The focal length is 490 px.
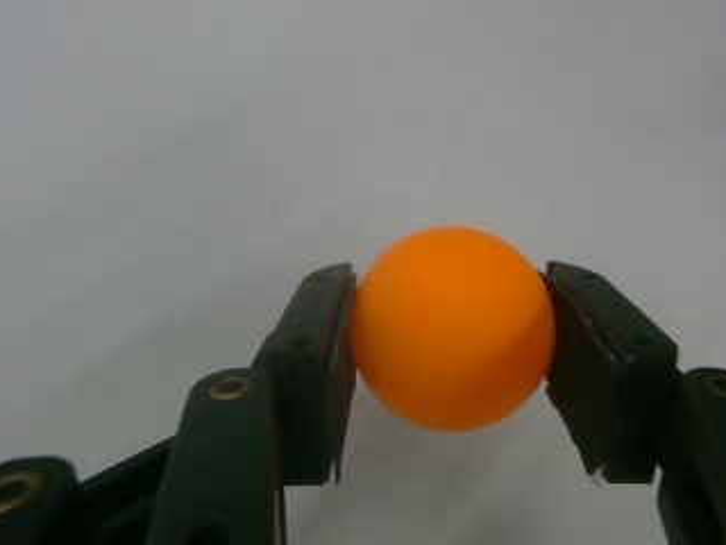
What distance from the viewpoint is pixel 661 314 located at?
16.9 centimetres

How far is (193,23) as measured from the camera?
0.20 m

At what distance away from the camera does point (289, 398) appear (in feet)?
0.23

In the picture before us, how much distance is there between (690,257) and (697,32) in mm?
157

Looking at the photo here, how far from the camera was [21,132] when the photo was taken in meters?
0.17

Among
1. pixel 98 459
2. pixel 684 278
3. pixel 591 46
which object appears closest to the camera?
pixel 98 459

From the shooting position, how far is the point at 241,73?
0.19 meters

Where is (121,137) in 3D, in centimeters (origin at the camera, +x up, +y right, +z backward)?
(4.6, -8.2, -17.3)

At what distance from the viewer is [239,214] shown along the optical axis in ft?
0.54

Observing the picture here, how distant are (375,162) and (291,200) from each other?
36 millimetres

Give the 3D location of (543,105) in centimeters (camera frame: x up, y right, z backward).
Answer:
(7.3, 8.0, -21.1)

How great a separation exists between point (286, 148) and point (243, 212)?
0.102 feet

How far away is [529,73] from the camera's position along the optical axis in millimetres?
219

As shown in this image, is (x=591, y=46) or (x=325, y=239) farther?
(x=591, y=46)

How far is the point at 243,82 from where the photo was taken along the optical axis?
0.19m

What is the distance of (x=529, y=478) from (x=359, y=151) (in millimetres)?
125

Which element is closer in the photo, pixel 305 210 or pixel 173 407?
pixel 173 407
